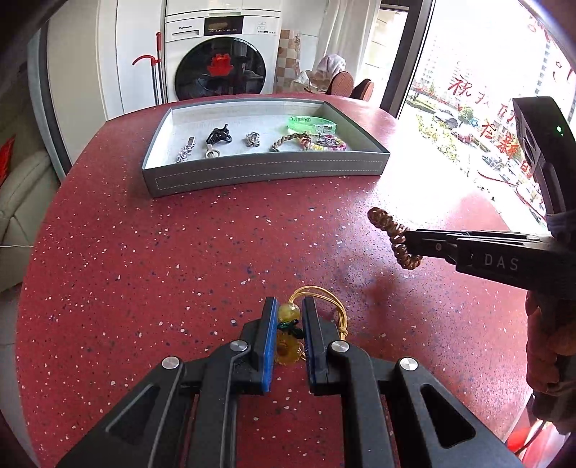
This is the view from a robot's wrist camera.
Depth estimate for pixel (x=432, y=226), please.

~23 cm

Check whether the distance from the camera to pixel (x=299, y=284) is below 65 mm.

no

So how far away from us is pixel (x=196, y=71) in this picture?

~79 cm

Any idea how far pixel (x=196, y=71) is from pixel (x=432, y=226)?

~121 cm

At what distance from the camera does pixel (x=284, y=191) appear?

~22 cm

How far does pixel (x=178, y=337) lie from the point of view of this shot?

~12 cm

